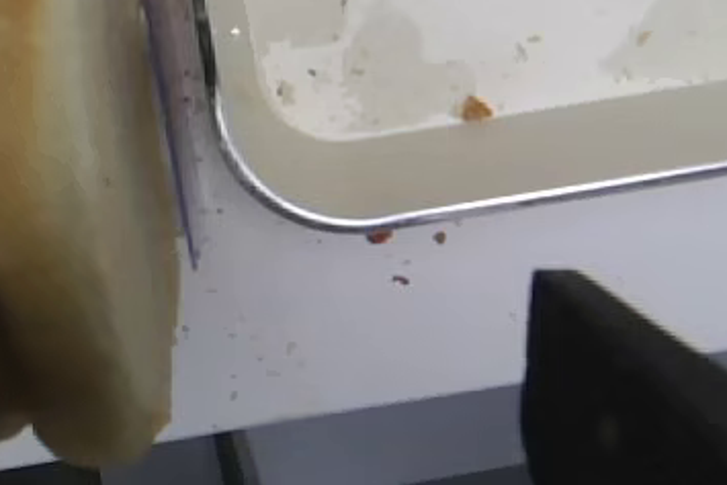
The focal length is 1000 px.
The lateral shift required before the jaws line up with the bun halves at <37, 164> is 2.6 centimetres to the left.
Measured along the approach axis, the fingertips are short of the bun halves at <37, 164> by 0.5 centimetres.
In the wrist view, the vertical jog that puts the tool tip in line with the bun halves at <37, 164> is 2.2 centimetres up.
